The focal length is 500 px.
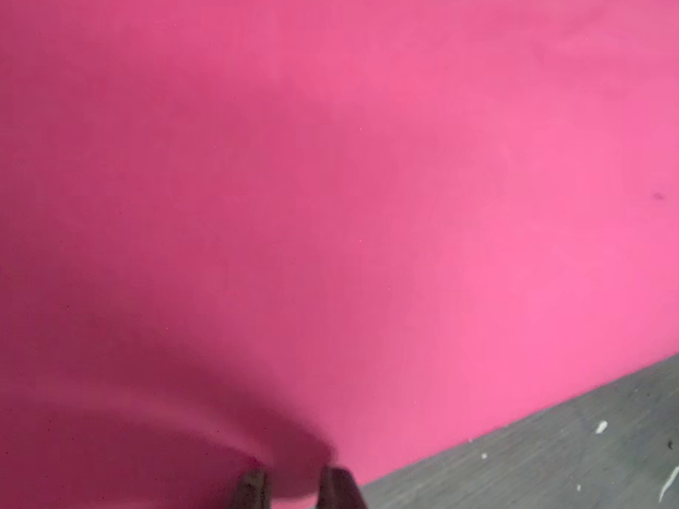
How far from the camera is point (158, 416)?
80 mm

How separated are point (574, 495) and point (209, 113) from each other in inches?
7.87

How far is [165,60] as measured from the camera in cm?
6.6

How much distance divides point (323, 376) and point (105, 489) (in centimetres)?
4.2

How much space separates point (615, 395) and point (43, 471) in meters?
0.207

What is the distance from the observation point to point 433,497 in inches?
5.54

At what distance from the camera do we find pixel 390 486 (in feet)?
0.417

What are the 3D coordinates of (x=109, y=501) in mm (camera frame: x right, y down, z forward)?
(-37, 37, 78)

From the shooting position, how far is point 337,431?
4.18 inches

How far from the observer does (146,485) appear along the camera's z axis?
0.082 metres

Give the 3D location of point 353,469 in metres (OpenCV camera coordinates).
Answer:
(0.002, 0.044, 0.112)

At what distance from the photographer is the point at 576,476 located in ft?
0.662

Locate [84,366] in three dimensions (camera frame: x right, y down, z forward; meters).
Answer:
(-0.038, 0.016, 0.071)

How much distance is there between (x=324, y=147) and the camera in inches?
3.19

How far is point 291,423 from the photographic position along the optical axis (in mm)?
98
